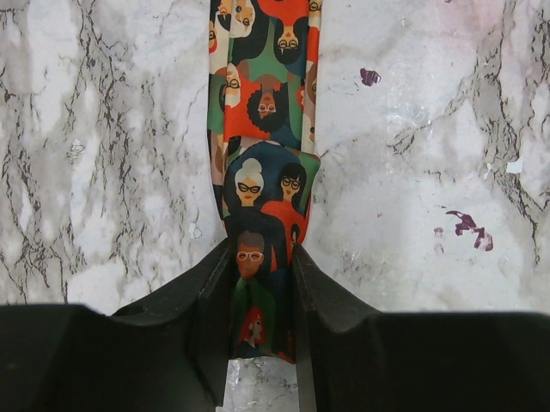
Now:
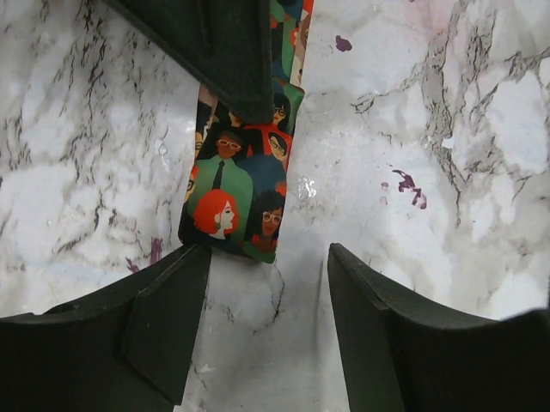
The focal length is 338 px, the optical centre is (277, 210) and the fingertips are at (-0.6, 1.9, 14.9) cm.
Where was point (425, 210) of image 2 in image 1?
[492, 252]
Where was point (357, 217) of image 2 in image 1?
[409, 271]
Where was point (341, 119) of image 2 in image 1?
[378, 165]
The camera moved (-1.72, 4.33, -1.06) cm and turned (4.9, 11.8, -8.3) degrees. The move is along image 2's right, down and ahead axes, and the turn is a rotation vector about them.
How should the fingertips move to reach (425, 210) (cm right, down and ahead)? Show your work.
In image 1: (492, 252)
Lens distortion: small
Without the rotation = (492, 252) rotated by (-4.9, -11.8, 8.3) degrees = (398, 300)
Shift in y = 300 − 210 = 90 px
Pixels from centre = 300 − 210 = 90 px
Depth = (focal length × move down − pixels from centre × move ahead) / shift = (338 × 4.33 − 90 × (-1.06)) / 90 = (1463.54 − (-95.4)) / 90 = 1558.94 / 90 = 17.3 cm
Right of the camera = (x − centre x) × depth / focal length = (425 − 277) × 17.3 / 338 = 7.6 cm
Down from the camera = (y − centre y) × depth / focal length = (210 − 210) × 17.3 / 338 = 0.0 cm
Offset = (right, down, depth) − fingertips = (7.6, 0.0, 17.3) − (-0.6, 1.9, 14.9) = (8.2, -1.9, 2.4) cm
Between the fingers? no
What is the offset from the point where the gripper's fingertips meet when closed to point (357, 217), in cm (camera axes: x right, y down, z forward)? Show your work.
In image 1: (409, 271)
Lens distortion: small
Without the rotation = (409, 271) rotated by (-4.9, -11.8, 8.3) degrees = (324, 310)
Shift in y = 310 − 217 = 93 px
Pixels from centre = 310 − 210 = 100 px
Depth = (focal length × move down − pixels from centre × move ahead) / shift = (338 × 4.33 − 100 × (-1.06)) / 93 = (1463.54 − (-106)) / 93 = 1569.54 / 93 = 16.9 cm
Right of the camera = (x − centre x) × depth / focal length = (357 − 277) × 16.9 / 338 = 4.0 cm
Down from the camera = (y − centre y) × depth / focal length = (217 − 210) × 16.9 / 338 = 0.3 cm
Offset = (right, down, depth) − fingertips = (4.0, 0.3, 16.9) − (-0.6, 1.9, 14.9) = (4.6, -1.6, 2.0) cm
Between the fingers? no
